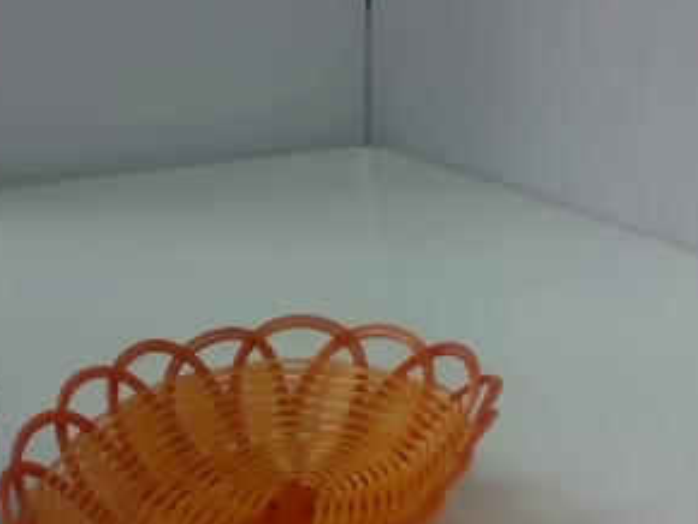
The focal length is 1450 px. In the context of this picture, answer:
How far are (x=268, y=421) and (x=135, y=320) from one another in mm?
205

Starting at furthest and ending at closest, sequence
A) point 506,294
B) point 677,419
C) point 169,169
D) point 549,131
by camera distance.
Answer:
point 169,169 > point 549,131 > point 506,294 > point 677,419

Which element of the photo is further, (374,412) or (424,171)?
(424,171)

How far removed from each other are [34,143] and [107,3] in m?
0.095

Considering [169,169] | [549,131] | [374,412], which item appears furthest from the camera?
[169,169]

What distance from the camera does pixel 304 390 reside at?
0.447 meters

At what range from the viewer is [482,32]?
864mm

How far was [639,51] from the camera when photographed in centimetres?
75.2

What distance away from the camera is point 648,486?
480mm

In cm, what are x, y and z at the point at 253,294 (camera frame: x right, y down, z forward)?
(-4.4, 1.5, 67.4)

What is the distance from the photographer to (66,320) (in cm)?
63.5

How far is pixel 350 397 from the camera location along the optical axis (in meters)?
0.444

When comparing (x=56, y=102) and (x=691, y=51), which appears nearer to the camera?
(x=691, y=51)

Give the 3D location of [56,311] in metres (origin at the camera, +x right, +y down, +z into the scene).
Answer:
(-0.132, 0.022, 0.650)

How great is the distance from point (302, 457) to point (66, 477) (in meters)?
0.073

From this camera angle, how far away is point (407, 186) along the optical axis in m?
0.876

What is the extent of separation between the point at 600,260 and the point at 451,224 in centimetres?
9.6

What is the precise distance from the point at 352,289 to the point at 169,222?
0.158 m

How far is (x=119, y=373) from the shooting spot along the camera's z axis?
434mm

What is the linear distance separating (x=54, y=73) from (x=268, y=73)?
0.468ft

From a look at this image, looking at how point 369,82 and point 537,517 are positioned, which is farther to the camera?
point 369,82

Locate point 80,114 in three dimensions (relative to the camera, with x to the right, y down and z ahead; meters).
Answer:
(-0.166, -0.092, 0.897)

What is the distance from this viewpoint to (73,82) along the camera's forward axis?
0.890 metres
